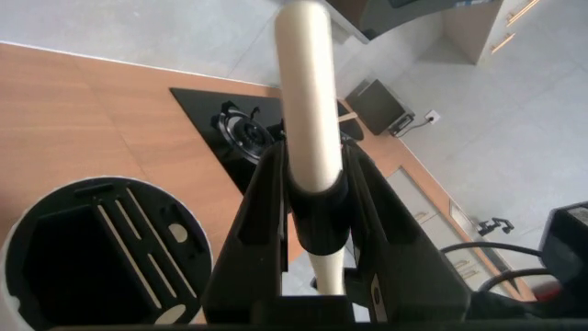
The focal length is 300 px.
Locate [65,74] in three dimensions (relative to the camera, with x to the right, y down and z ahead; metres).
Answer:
(-0.420, -0.177, 0.547)

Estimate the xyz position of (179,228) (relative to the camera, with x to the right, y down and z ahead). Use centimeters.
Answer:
(-10.1, 5.3, 26.9)

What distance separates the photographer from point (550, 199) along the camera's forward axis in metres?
1.632

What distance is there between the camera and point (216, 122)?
2.625ft

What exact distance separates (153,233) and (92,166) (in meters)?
0.310

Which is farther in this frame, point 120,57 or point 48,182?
point 120,57

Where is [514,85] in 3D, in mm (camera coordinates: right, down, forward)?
(1234, -469, 1633)

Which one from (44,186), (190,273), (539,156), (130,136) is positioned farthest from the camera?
(539,156)

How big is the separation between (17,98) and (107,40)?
252 millimetres

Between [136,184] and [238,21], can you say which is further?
[238,21]

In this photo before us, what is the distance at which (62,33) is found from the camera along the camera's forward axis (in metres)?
0.572

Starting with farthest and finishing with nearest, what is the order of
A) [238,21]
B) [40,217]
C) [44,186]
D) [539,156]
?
[539,156], [238,21], [44,186], [40,217]

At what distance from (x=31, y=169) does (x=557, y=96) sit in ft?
7.031

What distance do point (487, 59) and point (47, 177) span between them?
2.022m

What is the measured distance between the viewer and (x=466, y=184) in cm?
180.8

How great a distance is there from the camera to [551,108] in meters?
1.577

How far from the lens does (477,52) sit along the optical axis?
1.523m

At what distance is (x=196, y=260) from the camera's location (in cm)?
26.2

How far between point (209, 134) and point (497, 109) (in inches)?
66.45

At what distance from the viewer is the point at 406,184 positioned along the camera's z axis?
1.523m

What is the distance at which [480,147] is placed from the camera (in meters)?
1.752

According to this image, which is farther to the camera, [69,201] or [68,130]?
[68,130]

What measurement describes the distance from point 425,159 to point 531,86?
0.664 metres
